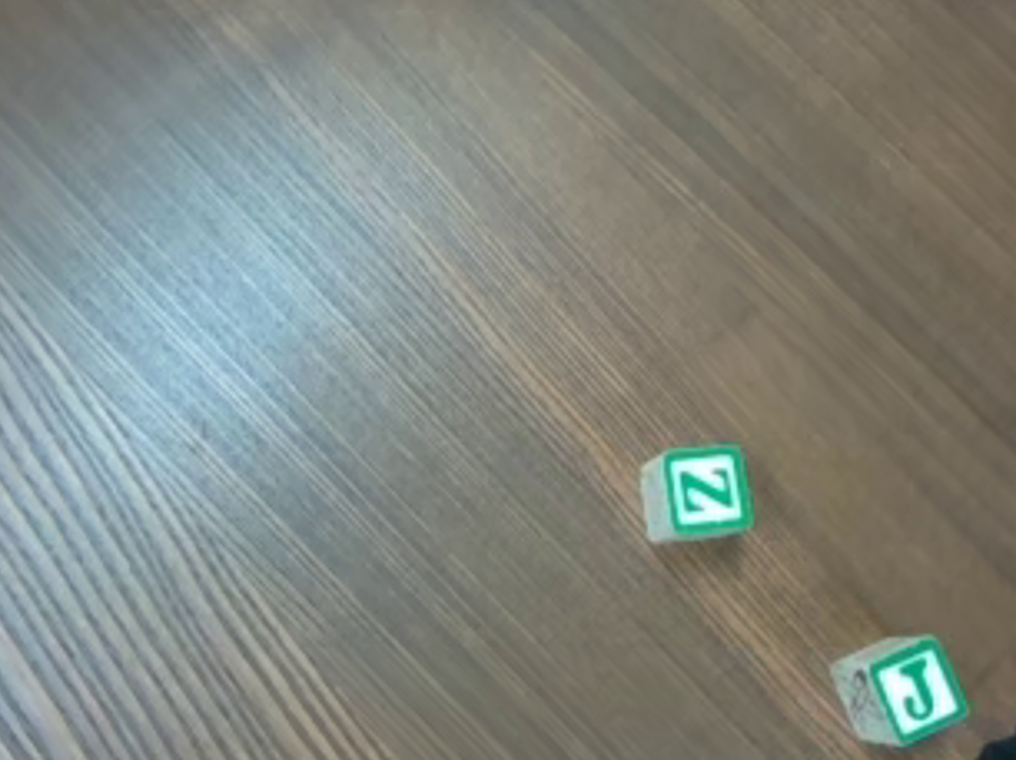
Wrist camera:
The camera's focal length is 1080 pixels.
Prompt: How wide should I open the fingers to get around the green-faced wooden cube located at 698,496 in mm? Digits only.
Response: 38

Prompt: Tell me the distance from the camera to the green-faced wooden cube located at 698,496. Report lengths in mm. Digits only.
Response: 382

